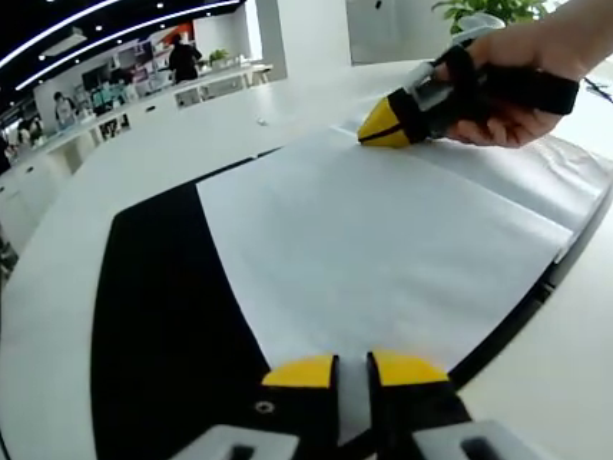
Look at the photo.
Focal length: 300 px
### How much is the distance from point (400, 43) to point (196, 75) (cm)?
About 290.4 cm.

### How much is the distance from point (318, 343) to point (340, 65) (cm)?
About 311.3 cm.

### How much is the distance from point (446, 305) to point (288, 165) (cm)?
About 21.5 cm.

